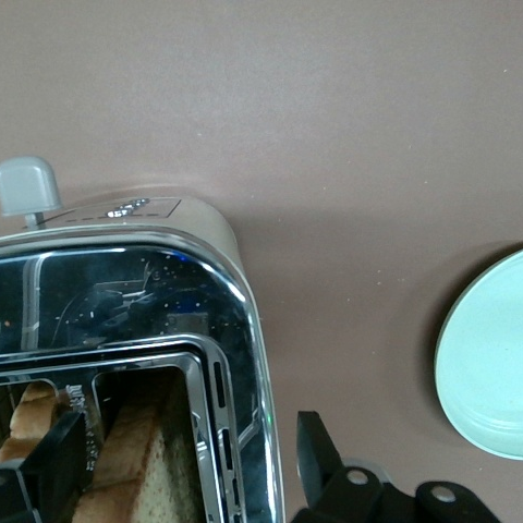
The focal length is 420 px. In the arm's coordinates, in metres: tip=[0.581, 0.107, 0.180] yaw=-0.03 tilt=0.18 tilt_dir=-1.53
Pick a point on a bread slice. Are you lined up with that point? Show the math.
Bread slice: pixel (145, 471)
Where the gripper would land: (192, 414)
Offset right in the image ≈ -0.018 m
Offset up in the image ≈ -0.014 m
Image right, in the arm's axes = (cos(yaw), sin(yaw)) = (cos(-0.03), sin(-0.03)) = (1.000, -0.030)
Image up, in the arm's axes = (-sin(yaw), cos(yaw)) = (0.030, 1.000)
Move = offset right × image right + offset up × image up = -0.018 × (1.000, -0.030) + (-0.014) × (0.030, 1.000) = (-0.018, -0.013) m
Goal = tip + move = (0.581, 0.107) + (-0.018, -0.013) = (0.563, 0.094) m
Distance to move = √((-0.018)² + (-0.013)²) = 0.022 m
Lined up (within 0.02 m)? 0.022 ≥ 0.02, so no
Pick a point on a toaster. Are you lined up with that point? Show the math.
Toaster: pixel (109, 291)
Where the gripper would land: (192, 414)
Offset right in the image ≈ -0.029 m
Offset up in the image ≈ 0.054 m
Image right, in the arm's axes = (cos(yaw), sin(yaw)) = (cos(-0.03), sin(-0.03)) = (1.000, -0.030)
Image up, in the arm's axes = (-sin(yaw), cos(yaw)) = (0.030, 1.000)
Move = offset right × image right + offset up × image up = -0.029 × (1.000, -0.030) + 0.054 × (0.030, 1.000) = (-0.027, 0.055) m
Goal = tip + move = (0.581, 0.107) + (-0.027, 0.055) = (0.554, 0.162) m
Distance to move = √((-0.027)² + 0.055²) = 0.061 m
Lined up (within 0.02 m)? 0.061 ≥ 0.02, so no
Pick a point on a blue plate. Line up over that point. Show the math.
Blue plate: pixel (499, 360)
Where the gripper would land: (192, 414)
Offset right in the image ≈ 0.255 m
Offset up in the image ≈ -0.074 m (as if seen from straight overhead; perspective puts the point's pixel above the landing spot)
Image right, in the arm's axes = (cos(yaw), sin(yaw)) = (cos(-0.03), sin(-0.03)) = (1.000, -0.030)
Image up, in the arm's axes = (-sin(yaw), cos(yaw)) = (0.030, 1.000)
Move = offset right × image right + offset up × image up = 0.255 × (1.000, -0.030) + (-0.074) × (0.030, 1.000) = (0.253, -0.082) m
Goal = tip + move = (0.581, 0.107) + (0.253, -0.082) = (0.834, 0.025) m
Distance to move = √(0.253² + (-0.082)²) = 0.266 m
Lined up to begin with (within 0.02 m)? 0.266 ≥ 0.02, so no
